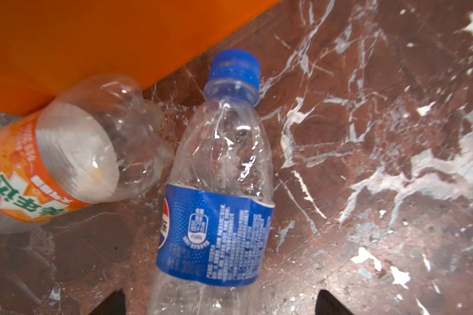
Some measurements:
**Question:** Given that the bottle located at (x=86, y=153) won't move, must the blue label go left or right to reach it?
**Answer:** Left

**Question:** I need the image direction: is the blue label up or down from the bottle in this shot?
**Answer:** Down

